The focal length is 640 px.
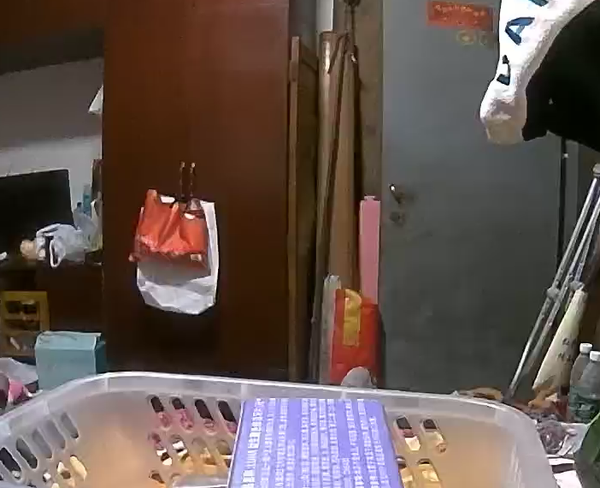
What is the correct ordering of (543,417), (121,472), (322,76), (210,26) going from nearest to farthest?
1. (121,472)
2. (543,417)
3. (210,26)
4. (322,76)

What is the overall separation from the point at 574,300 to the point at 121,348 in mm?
1779

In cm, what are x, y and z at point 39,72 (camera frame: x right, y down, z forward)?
(-137.3, -96.4, 314.4)

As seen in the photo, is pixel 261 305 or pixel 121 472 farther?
pixel 261 305

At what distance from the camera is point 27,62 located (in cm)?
301.8

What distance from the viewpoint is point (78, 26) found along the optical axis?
8.410ft

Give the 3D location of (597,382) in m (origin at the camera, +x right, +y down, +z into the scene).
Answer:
(0.734, 0.317, 1.425)

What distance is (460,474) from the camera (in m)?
0.357

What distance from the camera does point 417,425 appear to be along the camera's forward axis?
0.371 m

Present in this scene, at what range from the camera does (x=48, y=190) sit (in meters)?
2.945

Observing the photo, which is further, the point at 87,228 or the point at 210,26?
the point at 87,228

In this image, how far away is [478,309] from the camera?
8.749ft

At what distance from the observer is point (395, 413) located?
0.375 meters

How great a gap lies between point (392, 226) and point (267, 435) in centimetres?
260.5

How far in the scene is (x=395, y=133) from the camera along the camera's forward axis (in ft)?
8.802

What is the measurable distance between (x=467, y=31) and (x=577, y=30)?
1623 millimetres

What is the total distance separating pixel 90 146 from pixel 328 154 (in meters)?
1.239

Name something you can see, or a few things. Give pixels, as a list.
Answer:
- clear basket (50, 473)
